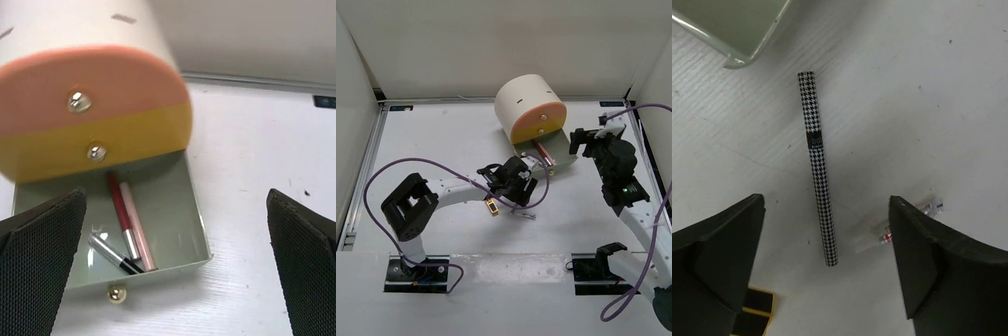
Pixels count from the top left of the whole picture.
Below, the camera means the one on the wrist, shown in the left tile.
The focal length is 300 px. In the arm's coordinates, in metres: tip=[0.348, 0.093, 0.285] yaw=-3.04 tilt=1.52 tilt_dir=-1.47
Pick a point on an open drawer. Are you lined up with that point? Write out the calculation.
Open drawer: pixel (189, 231)
Where the gripper would land if it went straight down: (183, 307)
Gap right in the image: about 0.008 m
Gap up in the image: about 0.074 m
Image right, in the arm's axes = (cos(yaw), sin(yaw)) = (cos(-3.04), sin(-3.04)) = (-0.995, -0.101)
Image up, in the arm's axes = (-sin(yaw), cos(yaw)) = (0.101, -0.995)
Move = gap right * image right + gap up * image up = 0.008 * (-0.995, -0.101) + 0.074 * (0.101, -0.995) = (0.000, -0.074) m
Goal = tip + move = (0.348, 0.093) + (0.000, -0.074) = (0.348, 0.019) m
Length of the move = sqrt(0.000^2 + (-0.074)^2) = 0.074 m
Lined up (within 0.02 m)? 0.074 >= 0.02, so no
